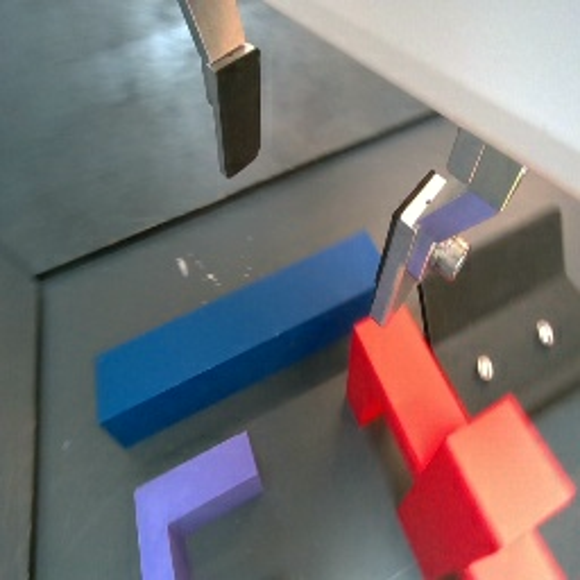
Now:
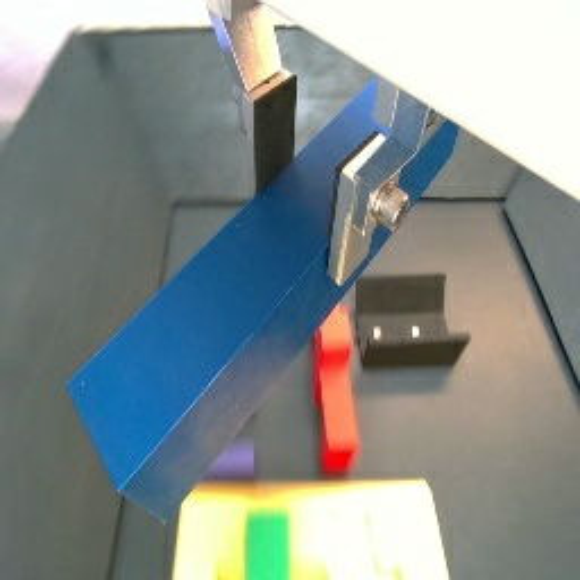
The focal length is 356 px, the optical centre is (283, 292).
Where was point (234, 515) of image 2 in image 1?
out of view
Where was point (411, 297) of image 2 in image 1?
[514, 272]
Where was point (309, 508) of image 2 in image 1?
out of view
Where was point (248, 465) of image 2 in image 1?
out of view
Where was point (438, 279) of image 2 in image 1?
[550, 221]
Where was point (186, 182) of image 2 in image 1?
[56, 228]
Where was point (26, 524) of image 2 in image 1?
out of view
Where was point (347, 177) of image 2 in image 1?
moved
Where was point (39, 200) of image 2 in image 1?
out of view
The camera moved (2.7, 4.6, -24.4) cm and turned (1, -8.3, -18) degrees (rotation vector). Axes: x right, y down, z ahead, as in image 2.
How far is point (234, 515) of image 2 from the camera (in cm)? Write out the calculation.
In image 1: out of view, so can't triangulate
Depth ≈ 32.0 cm
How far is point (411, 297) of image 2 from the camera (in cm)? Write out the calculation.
In image 1: (514, 272)
Lens distortion: small
Without the rotation = (514, 272) rotated by (-1, 8.3, 18) degrees = (588, 366)
Parallax in x = 588 − 411 = 177 px
Pixels from centre = 588 − 283 = 305 px
Depth = (focal length × move right − pixels from centre × move ahead) ÷ parallax = (356 × 2.7 − 305 × (-24.4)) ÷ 177 = (961.2 − (-7442)) ÷ 177 = 8403.2 ÷ 177 = 47.5 cm
